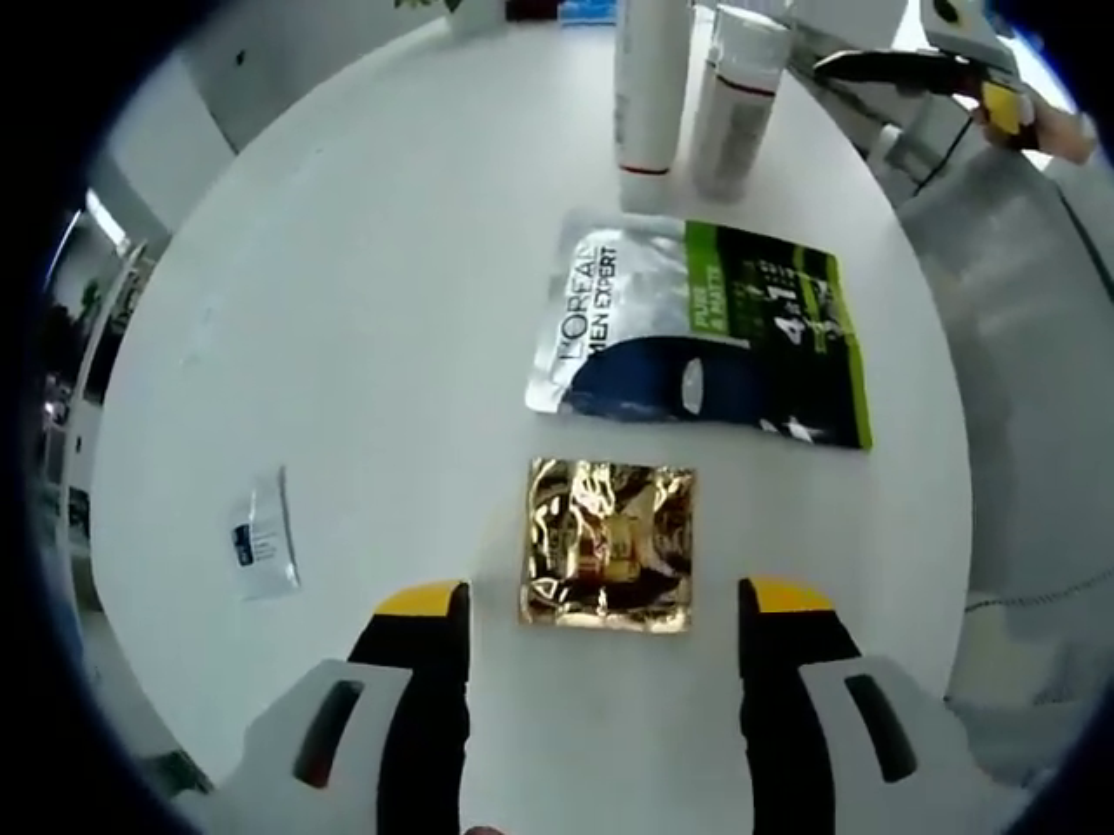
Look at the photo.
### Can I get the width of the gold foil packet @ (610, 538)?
6.2 centimeters

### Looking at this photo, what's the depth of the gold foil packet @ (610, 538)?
13.1 centimeters

